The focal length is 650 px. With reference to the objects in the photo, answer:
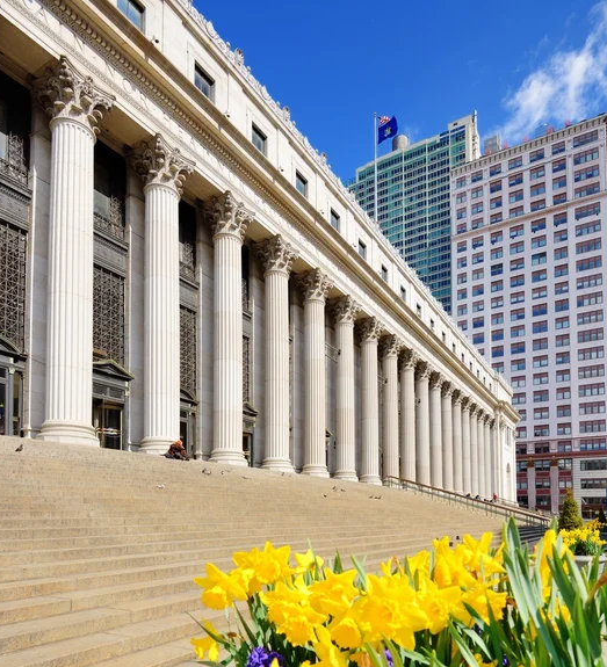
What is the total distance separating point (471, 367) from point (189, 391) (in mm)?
50793

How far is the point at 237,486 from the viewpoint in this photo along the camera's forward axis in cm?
1965

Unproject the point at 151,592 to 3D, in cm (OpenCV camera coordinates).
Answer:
(-208, 354, 888)

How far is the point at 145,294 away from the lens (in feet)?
77.4

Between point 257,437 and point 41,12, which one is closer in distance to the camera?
point 41,12

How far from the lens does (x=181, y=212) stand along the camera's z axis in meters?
27.9

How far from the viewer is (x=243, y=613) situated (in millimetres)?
8657

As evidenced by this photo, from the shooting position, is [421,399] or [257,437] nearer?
[257,437]

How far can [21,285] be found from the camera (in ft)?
65.5

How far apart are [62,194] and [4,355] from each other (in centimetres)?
510

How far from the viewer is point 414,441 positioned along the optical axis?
50567mm

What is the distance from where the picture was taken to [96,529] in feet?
36.2

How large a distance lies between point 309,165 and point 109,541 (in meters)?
29.0

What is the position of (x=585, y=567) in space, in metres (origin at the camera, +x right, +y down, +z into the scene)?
(1.34, 1.11, 3.09)

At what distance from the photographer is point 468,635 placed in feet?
8.75

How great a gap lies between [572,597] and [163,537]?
10806 millimetres

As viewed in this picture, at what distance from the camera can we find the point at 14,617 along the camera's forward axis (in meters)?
6.95

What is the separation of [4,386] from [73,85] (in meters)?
9.42

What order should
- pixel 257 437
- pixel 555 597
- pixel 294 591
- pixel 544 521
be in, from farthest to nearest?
1. pixel 544 521
2. pixel 257 437
3. pixel 555 597
4. pixel 294 591

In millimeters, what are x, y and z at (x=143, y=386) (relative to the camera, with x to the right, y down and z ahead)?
(-5891, 1964, 23949)

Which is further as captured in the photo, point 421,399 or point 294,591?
point 421,399

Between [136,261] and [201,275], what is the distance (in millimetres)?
4205

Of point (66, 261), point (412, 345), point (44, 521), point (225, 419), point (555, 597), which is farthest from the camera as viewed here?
point (412, 345)
